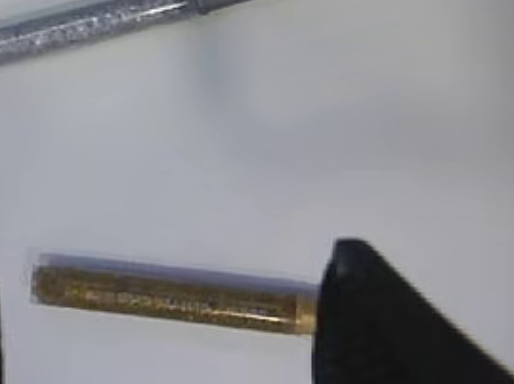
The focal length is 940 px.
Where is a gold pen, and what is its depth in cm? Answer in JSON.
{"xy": [172, 295], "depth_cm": 34.1}
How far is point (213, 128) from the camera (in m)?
0.35
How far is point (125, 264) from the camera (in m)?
0.35
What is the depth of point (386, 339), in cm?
9.2
